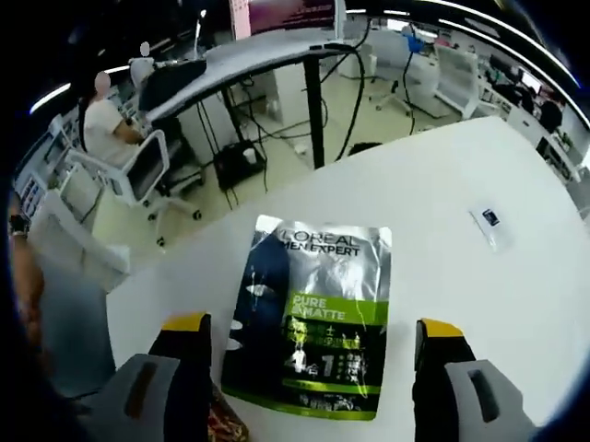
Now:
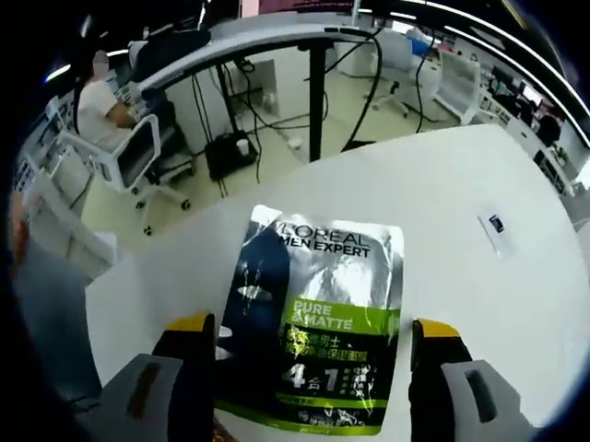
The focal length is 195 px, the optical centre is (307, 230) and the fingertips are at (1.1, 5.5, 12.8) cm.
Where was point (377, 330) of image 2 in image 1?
[368, 320]
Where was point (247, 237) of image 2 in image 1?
[254, 242]
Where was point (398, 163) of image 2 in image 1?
[392, 166]
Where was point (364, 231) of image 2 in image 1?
[355, 233]
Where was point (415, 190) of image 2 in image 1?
[407, 191]
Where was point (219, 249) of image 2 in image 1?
[228, 255]
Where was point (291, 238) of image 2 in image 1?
[291, 243]
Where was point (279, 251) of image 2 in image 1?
[281, 254]
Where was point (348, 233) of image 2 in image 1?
[340, 235]
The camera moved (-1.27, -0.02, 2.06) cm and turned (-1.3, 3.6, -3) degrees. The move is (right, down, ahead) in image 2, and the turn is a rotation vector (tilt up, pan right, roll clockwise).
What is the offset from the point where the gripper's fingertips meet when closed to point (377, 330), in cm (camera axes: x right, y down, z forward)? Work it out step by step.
In image 1: (368, 320)
Lens distortion: too large to triangulate
Estimated depth ≈ 10.8 cm
Right of the camera ≈ 4.5 cm
Down from the camera ≈ 6.4 cm
Offset = (right, down, depth) - fingertips = (4.5, 6.4, 10.8) - (1.1, 5.5, 12.8) = (3.4, 0.9, -2.0) cm
Between the fingers? maybe
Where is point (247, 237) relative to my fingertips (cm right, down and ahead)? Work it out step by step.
In image 1: (254, 242)
Lens distortion: small
Without the rotation = (254, 242) rotated by (1.3, -3.6, 3) degrees = (240, 235)
Shift in x = 240 - 247 = -7 px, too small to triangulate
Estimated depth ≈ 14.2 cm
Right of the camera = (x - centre x) × depth / focal length = (247 - 307) × 14.2 / 195 = -4.4 cm
Down from the camera = (y - centre y) × depth / focal length = (237 - 230) × 14.2 / 195 = 0.5 cm
Offset = (right, down, depth) - fingertips = (-4.4, 0.5, 14.2) - (1.1, 5.5, 12.8) = (-5.5, -5.0, 1.4) cm
Between the fingers? no
